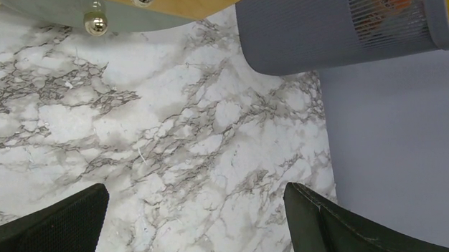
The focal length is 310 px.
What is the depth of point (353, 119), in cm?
80.3
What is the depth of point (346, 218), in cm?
9.8
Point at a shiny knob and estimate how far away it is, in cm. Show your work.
Location: (96, 21)
Edge pixels: (84, 23), (107, 23)
Size in pixels = 107 − 84 = 23 px
True size ≈ 2.1 cm
Distance from the camera = focal length × true size / size in pixels = 310 × 2.1 / 23 = 28.3 cm
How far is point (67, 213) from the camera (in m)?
0.107
